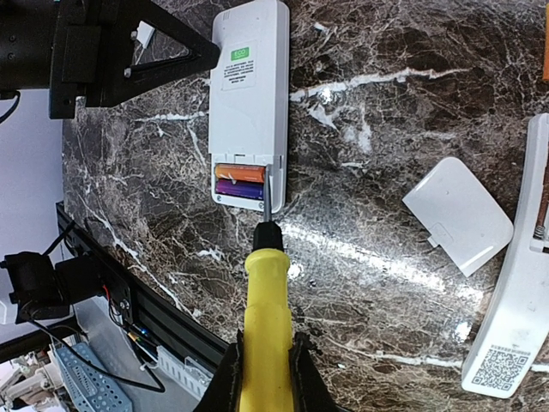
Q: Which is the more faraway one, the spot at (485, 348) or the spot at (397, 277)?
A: spot at (397, 277)
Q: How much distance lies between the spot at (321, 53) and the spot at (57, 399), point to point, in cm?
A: 348.3
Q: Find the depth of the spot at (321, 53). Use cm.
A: 15.5
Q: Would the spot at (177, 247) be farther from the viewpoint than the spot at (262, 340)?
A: yes
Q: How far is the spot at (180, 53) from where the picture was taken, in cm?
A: 21.9
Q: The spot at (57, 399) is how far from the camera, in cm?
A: 199.2
